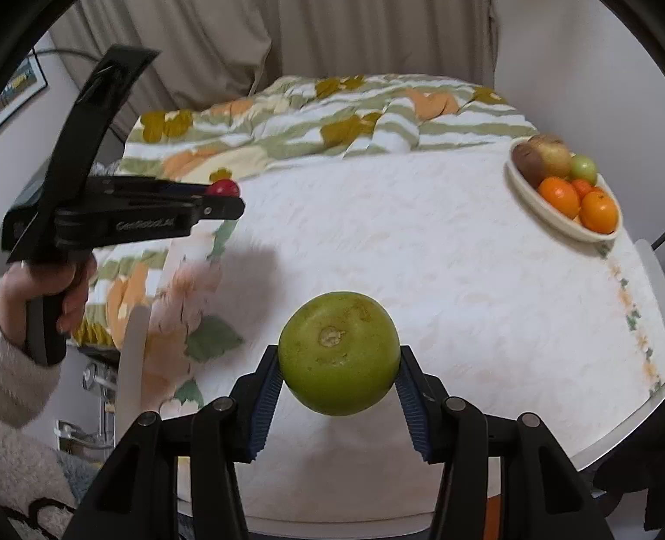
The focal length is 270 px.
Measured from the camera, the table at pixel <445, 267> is 23.6 centimeters away.
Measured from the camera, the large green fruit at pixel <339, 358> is 8.8 centimeters away.
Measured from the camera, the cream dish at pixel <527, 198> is 24.1 centimeters away.
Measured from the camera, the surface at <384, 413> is 17.8 centimeters away.
